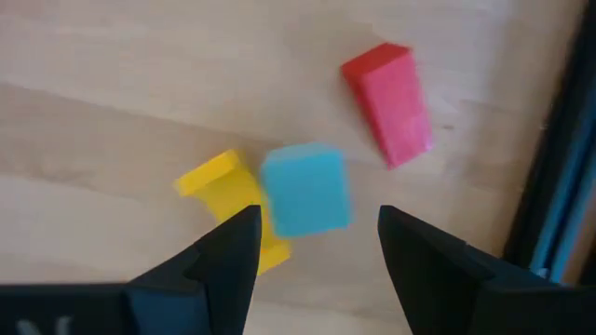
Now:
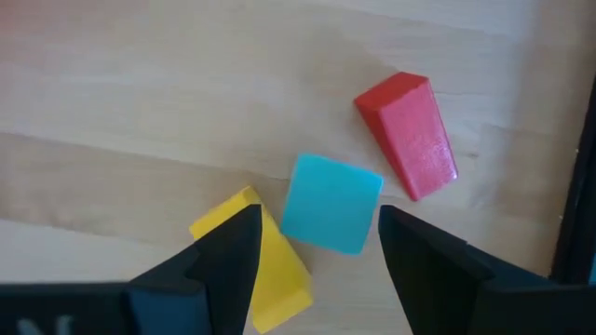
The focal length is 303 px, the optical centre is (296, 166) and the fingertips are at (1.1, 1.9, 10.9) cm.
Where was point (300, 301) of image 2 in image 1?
[278, 254]
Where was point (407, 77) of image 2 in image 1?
[392, 48]
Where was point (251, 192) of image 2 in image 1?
[235, 155]
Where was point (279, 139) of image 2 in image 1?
[265, 102]
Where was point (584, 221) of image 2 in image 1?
[541, 192]
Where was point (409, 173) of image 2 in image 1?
[388, 141]
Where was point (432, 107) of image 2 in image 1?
[414, 79]
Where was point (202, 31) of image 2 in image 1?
out of view
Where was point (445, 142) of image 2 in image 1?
[423, 114]
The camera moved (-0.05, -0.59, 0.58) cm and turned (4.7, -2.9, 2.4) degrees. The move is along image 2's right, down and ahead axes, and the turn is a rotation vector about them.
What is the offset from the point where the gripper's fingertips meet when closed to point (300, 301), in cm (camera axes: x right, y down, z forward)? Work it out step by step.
In image 1: (278, 254)
Lens distortion: small
Corrected for the turn = (278, 254) rotated by (-4.7, 2.9, -2.4) degrees = (297, 282)
Parallax in y = 282 - 301 = -19 px
Pixels from centre = 282 - 166 = 116 px
Depth = (focal length · move down - pixels from centre · move ahead) / parallax = (303 · (-0.59) - 116 · 0.58) / (-19) = (-178.77 - 67.28) / (-19) = -246.05 / (-19) = 13.0 cm
Right of the camera = (x - centre x) · depth / focal length = (300 - 296) · 13.0 / 303 = 0.2 cm
Down from the camera = (y - centre y) · depth / focal length = (301 - 166) · 13.0 / 303 = 5.8 cm
Offset = (right, down, depth) - fingertips = (0.2, 5.8, 13.0) - (1.1, 1.9, 10.9) = (-0.9, 3.9, 2.1) cm
Between the fingers? no
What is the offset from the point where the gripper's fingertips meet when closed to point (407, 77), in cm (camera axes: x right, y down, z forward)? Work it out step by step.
In image 1: (392, 48)
Lens distortion: small
Corrected for the turn = (392, 48) rotated by (-4.7, 2.9, -2.4) degrees = (402, 70)
Parallax in y = 70 - 77 = -7 px, too small to triangulate
Depth ≈ 14.7 cm
Right of the camera = (x - centre x) · depth / focal length = (407 - 296) · 14.7 / 303 = 5.4 cm
Down from the camera = (y - centre y) · depth / focal length = (77 - 166) · 14.7 / 303 = -4.3 cm
Offset = (right, down, depth) - fingertips = (5.4, -4.3, 14.7) - (1.1, 1.9, 10.9) = (4.3, -6.2, 3.8) cm
Between the fingers? no
